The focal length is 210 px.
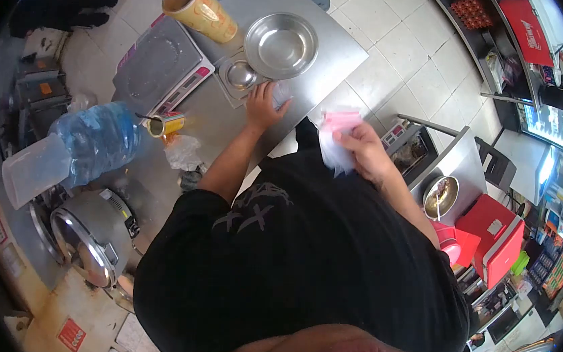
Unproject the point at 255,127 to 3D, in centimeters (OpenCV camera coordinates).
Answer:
(-7.5, -13.9, 58.5)

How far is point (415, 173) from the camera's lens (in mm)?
1259

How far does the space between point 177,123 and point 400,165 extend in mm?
1276

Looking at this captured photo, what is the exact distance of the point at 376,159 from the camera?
1.122ft

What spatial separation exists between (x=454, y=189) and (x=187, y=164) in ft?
3.910

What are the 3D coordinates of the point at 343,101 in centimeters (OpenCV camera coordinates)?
(44.3, -53.7, 137.0)

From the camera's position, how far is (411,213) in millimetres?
355

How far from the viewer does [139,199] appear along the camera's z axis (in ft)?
2.776

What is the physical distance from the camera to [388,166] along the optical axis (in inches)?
13.68

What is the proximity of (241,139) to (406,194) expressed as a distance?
17.11 inches

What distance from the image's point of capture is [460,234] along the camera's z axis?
0.715 m

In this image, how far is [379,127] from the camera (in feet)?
4.631

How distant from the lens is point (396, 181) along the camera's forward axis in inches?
14.11

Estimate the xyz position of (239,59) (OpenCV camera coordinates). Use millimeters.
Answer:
(-143, -393, 609)

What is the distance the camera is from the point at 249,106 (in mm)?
578
